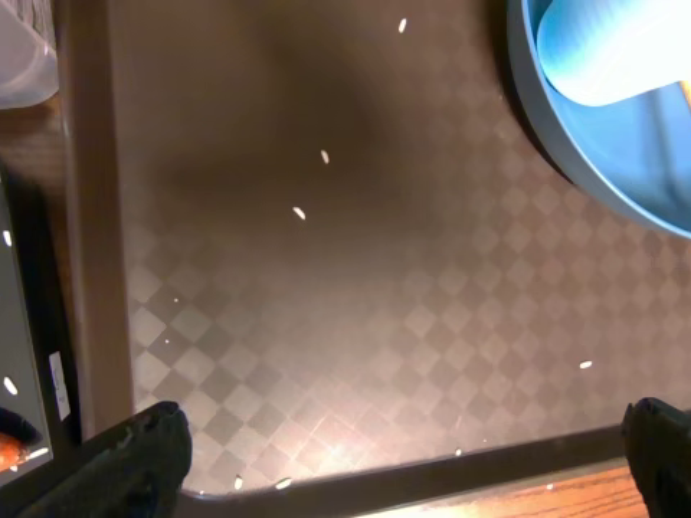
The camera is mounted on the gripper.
**How far ahead of the fingertips is the light-blue bowl at (625, 146), measured along the gripper's pointing direction? Roughly is fine.**
Around 7 inches to go.

**In this wrist-cam shot, is the light-blue bowl at (625, 146) on the left or the right side of the fingers?**
Right, I think.

